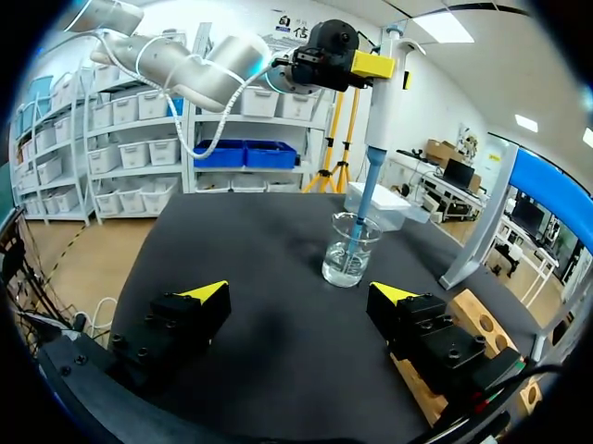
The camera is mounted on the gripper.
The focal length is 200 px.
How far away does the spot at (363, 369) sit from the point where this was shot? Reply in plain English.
About 14.2 centimetres.
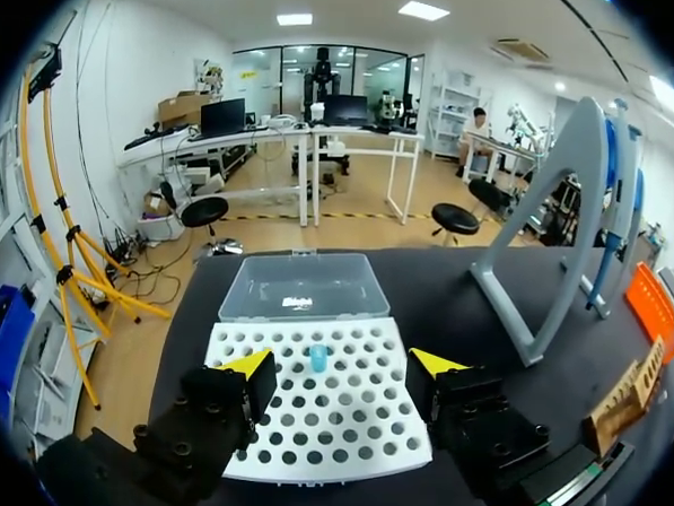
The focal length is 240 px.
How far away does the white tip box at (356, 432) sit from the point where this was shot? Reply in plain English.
About 10.0 centimetres.
